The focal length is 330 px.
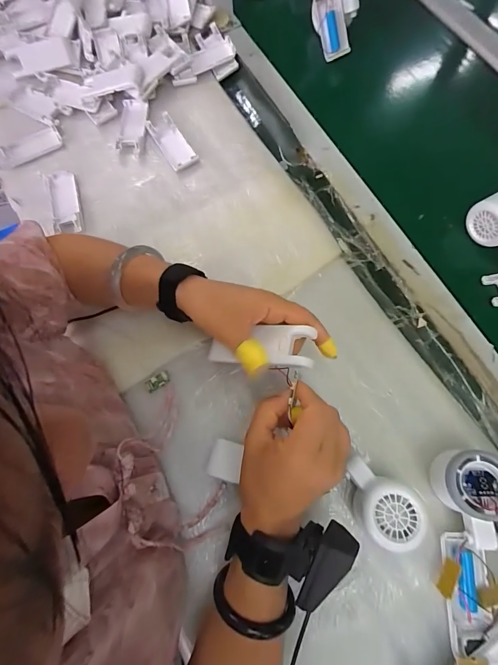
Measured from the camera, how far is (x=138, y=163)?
1.585ft

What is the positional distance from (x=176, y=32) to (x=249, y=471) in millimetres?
673

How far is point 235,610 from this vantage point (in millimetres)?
262

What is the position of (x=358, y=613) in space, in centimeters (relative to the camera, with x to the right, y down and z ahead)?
(10.3, 26.3, 31.0)

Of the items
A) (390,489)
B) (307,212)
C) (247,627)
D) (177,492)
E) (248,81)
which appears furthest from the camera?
(248,81)

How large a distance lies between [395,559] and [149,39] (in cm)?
75.9

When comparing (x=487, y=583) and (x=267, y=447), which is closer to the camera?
(x=267, y=447)

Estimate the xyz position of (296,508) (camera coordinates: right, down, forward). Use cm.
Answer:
(3.7, 13.7, 25.7)

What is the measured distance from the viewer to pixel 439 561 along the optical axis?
0.32m

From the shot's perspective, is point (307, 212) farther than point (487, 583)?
Yes

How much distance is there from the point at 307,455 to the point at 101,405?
0.20 metres

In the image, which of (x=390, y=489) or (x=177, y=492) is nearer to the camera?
(x=390, y=489)

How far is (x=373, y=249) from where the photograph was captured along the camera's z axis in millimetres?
428

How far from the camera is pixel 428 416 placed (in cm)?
36.0

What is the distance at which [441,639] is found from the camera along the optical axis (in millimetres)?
297

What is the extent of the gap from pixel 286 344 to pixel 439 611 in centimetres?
28.8

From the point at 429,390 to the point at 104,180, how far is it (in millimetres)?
517

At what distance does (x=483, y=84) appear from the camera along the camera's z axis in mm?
529

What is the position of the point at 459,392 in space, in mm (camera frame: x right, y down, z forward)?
(238, 67, 372)

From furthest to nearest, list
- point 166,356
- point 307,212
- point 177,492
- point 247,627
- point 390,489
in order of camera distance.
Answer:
point 307,212 > point 166,356 > point 177,492 > point 390,489 > point 247,627

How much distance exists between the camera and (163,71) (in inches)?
19.49

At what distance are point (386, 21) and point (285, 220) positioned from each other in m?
0.42

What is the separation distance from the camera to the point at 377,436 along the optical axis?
0.35 meters
